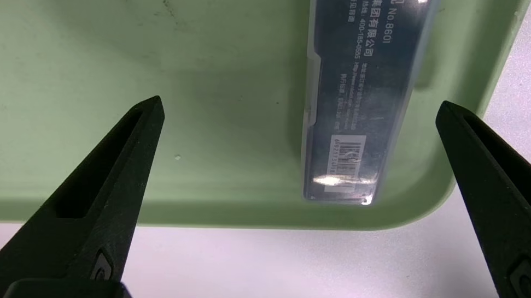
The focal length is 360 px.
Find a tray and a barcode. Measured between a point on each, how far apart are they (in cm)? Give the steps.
Tray: at (80, 21), depth ≈ 12.7 cm
Barcode: at (346, 145), depth ≈ 13.6 cm
Offset across the image ≈ 10.8 cm
Depth offset = 13.6 − 12.7 = 0.9 cm
Straight-line distance = √(offset across the image² + depth offset²) = √(10.8² + 0.9²) = 10.8 cm
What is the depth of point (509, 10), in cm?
10.5
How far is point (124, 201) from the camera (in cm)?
8.6
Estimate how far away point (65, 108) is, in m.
0.15
